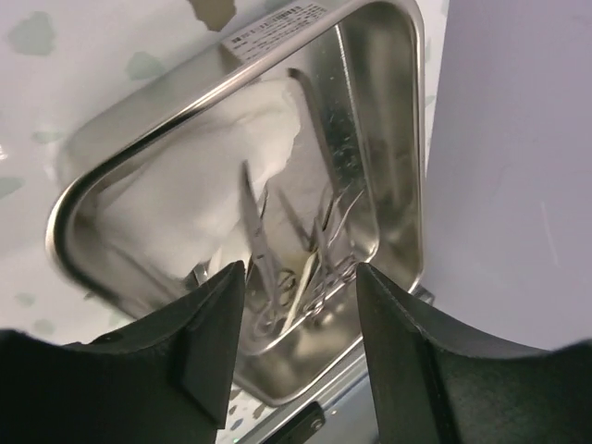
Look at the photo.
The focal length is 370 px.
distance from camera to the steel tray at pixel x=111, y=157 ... 0.103 metres.
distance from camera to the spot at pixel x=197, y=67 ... 0.130 metres.
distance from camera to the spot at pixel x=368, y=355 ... 0.126 metres.
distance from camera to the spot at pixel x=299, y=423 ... 0.421 metres.
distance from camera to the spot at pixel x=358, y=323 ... 0.294 metres.
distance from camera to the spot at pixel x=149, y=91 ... 0.132 metres.
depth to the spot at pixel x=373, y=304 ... 0.117 metres.
